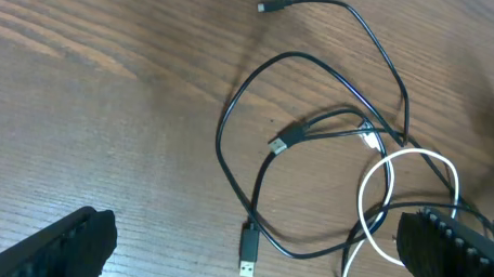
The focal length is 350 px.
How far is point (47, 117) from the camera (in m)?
0.275
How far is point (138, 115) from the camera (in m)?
0.297
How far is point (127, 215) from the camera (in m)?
0.285
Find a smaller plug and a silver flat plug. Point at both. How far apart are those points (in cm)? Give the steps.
Smaller plug: pixel (265, 8), depth: about 34.4 cm
Silver flat plug: pixel (249, 254), depth: about 31.0 cm
Gap across the image: about 22.8 cm
Depth gap = 34.4 - 31.0 = 3.4 cm
Distance = sqrt(gap across the image^2 + depth gap^2) = sqrt(22.8^2 + 3.4^2) = 23.1 cm
